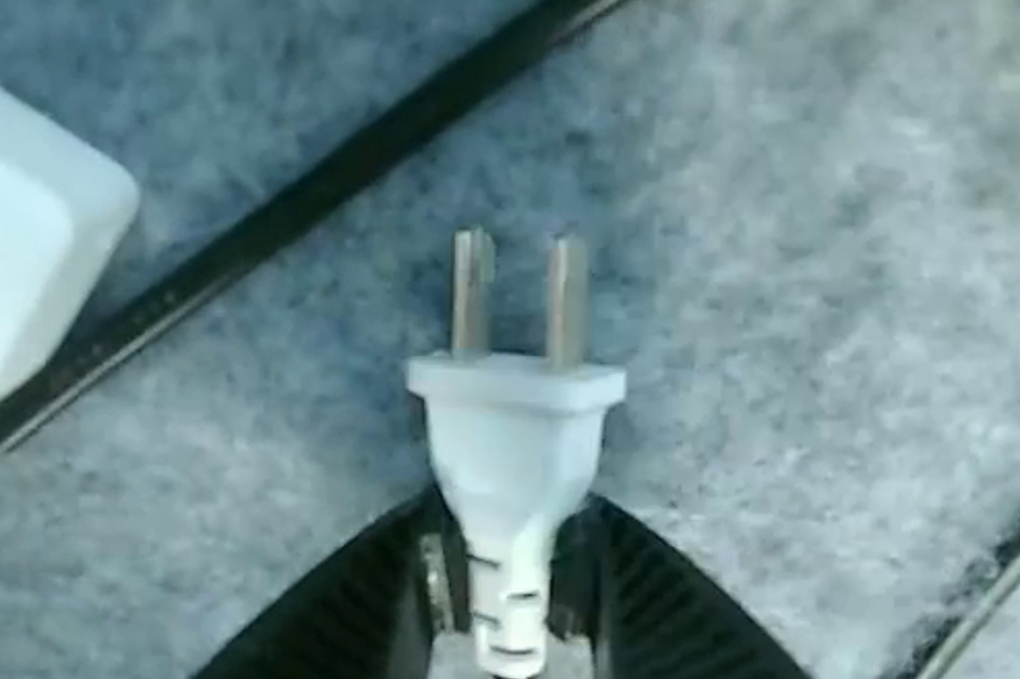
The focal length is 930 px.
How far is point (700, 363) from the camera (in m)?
0.120
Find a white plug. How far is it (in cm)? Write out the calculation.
Pixel: (512, 419)
Opposite edges: (436, 469), (600, 428)
Apparent span = √((600 - 436)² + (469 - 428)²) = 169 px
True span ≈ 1.9 cm
Distance = focal length × true span / apparent span = 930 × 1.9 / 169 = 10.5 cm
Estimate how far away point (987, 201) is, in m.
0.114
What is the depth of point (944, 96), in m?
0.110
